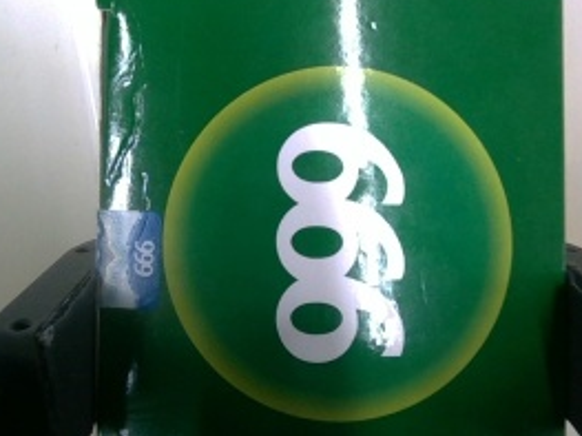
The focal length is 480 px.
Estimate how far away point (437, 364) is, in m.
0.078
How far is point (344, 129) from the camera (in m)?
0.077
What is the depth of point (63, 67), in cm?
16.9
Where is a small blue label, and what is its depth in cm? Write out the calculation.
Pixel: (129, 229)
Endpoints: (129, 211), (129, 306)
Size in pixels = 306 - 211 = 95 px
True size ≈ 1.5 cm
Depth = focal length × true size / size in pixels = 480 × 1.5 / 95 = 7.6 cm
